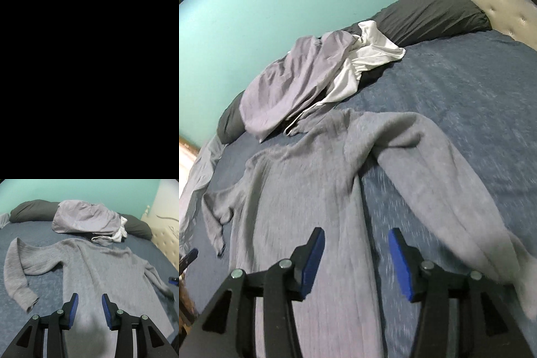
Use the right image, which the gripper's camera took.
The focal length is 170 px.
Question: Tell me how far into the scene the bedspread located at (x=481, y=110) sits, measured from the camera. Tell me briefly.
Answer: Looks like 9.8 inches.

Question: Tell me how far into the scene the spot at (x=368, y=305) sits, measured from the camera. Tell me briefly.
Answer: Looks like 7.0 inches.

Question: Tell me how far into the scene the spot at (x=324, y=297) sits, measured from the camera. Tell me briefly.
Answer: Looks like 8.0 inches.

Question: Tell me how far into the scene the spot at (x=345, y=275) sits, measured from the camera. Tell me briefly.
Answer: Looks like 8.3 inches.

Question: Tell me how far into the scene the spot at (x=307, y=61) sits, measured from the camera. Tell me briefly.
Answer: Looks like 19.2 inches.

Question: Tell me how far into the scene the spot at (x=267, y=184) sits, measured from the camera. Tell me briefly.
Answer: Looks like 16.8 inches.

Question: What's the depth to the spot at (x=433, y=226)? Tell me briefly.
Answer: 7.5 inches, roughly.

